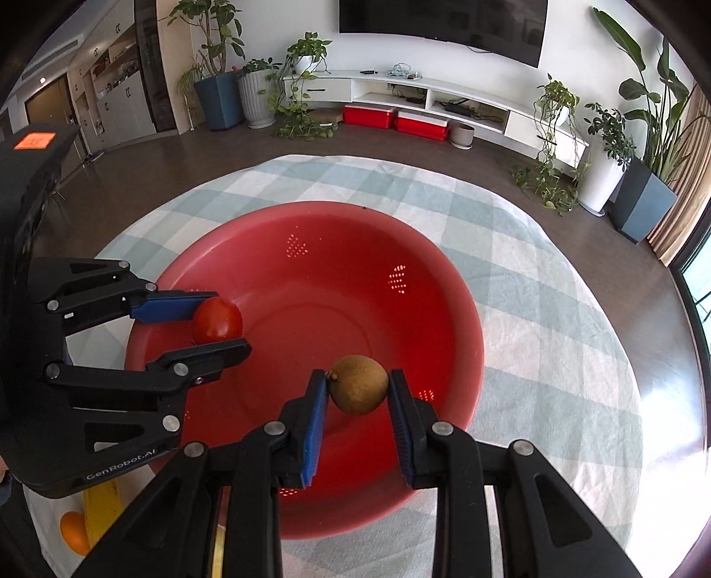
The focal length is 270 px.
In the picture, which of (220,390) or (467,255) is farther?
(467,255)

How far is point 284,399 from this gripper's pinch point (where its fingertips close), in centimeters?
5.9

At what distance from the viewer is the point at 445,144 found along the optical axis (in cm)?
148.9

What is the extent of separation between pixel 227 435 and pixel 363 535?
3.81 inches

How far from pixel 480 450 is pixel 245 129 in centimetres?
241.0

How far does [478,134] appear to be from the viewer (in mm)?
1526

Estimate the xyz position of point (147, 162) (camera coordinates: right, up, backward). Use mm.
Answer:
(-1882, 1316, -1632)

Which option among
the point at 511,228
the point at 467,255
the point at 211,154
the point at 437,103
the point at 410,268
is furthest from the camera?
the point at 211,154

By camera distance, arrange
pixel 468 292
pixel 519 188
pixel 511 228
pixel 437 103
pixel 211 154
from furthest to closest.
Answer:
pixel 211 154, pixel 437 103, pixel 519 188, pixel 511 228, pixel 468 292

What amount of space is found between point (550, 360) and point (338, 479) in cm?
17.7

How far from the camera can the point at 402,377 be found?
0.11 m

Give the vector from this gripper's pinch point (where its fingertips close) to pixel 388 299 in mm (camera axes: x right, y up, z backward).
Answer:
(20, 42, -49)

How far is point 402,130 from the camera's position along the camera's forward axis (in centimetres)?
154.6

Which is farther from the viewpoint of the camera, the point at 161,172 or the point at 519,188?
the point at 161,172

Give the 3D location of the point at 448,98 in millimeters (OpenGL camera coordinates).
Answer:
(608, 1386, -1331)

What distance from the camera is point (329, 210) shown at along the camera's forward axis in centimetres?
17.7

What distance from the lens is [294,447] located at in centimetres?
6.9

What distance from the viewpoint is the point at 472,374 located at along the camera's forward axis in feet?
0.37

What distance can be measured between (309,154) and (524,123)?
4.189 feet

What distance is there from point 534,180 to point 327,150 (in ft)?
4.13

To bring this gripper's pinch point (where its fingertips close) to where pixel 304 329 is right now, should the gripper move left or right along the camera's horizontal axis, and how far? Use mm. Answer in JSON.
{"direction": "left", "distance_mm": 38}

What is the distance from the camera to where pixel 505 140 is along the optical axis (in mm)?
1463

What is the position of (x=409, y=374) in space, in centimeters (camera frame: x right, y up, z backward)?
(3.0, -3.8, -15.2)

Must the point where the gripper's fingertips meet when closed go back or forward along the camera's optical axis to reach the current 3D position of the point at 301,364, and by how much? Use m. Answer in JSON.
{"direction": "forward", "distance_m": 0.044}

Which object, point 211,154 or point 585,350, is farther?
point 211,154

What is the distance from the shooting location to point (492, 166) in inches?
53.66
